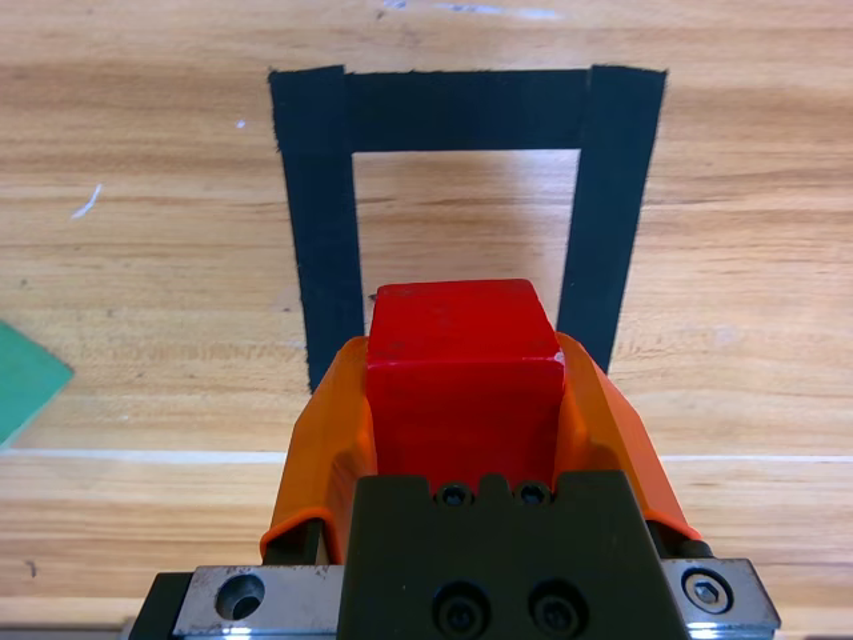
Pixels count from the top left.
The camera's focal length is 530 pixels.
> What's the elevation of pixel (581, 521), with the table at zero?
0.098 metres
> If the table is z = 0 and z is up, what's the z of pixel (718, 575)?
0.100 metres
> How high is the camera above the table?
0.149 metres
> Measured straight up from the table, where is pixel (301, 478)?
0.081 metres
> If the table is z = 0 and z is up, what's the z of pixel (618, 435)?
0.072 metres
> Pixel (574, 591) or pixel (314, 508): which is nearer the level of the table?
pixel (314, 508)
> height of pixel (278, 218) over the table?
0.000 metres
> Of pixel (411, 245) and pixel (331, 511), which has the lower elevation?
pixel (411, 245)
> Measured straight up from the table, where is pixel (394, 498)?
0.094 metres
